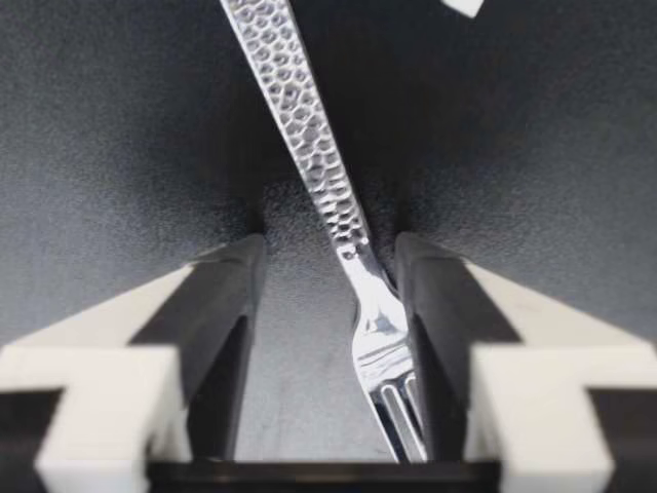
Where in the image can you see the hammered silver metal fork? (308, 134)
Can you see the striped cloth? No.
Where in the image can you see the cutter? I can't tell, because I don't see any cutter.
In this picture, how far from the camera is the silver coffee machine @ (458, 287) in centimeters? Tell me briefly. I can't find the silver coffee machine in this picture.
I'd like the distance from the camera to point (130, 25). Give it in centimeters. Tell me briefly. I'd estimate 13.3 centimeters.
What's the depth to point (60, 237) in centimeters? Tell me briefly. Roughly 15.2 centimeters.
